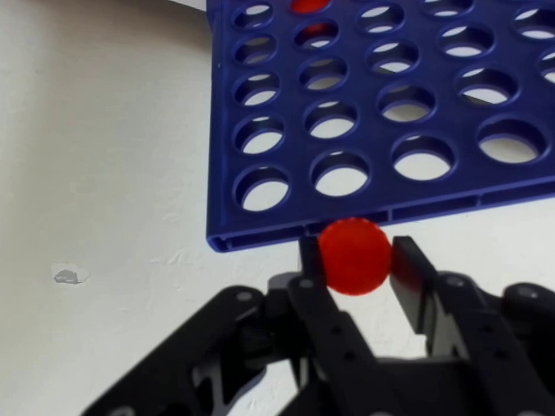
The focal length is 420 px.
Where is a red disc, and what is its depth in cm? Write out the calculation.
Position in the image: (354, 259)
Edges: (349, 218), (364, 293)
Apparent size = √((364 − 349)² + (293 − 218)²) = 76 px
Physical size ≈ 2.9 cm
Distance = focal length × physical size / apparent size = 420 × 2.9 / 76 = 16.0 cm
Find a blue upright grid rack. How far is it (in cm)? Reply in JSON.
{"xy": [302, 211], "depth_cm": 17.5}
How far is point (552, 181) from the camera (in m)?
0.166
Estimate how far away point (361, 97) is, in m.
0.200
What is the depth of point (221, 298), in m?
0.118
